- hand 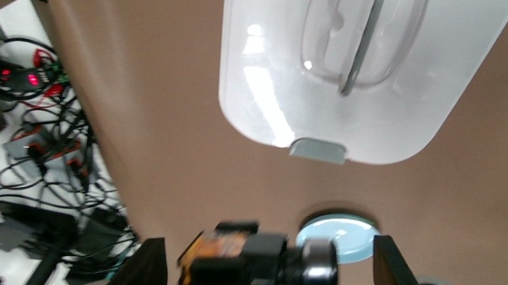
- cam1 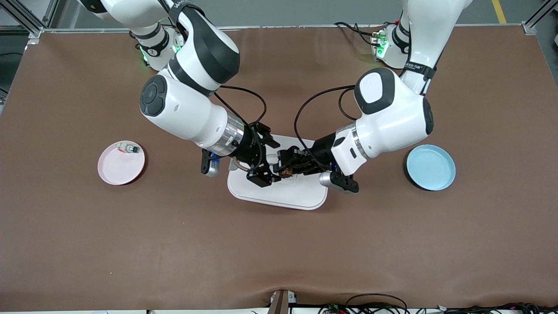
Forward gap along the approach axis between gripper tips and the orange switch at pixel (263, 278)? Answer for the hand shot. Approx. 3.9 centimetres.
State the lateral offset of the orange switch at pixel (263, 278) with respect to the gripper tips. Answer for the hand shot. 0.6 centimetres to the left to line up with the orange switch at pixel (263, 278).
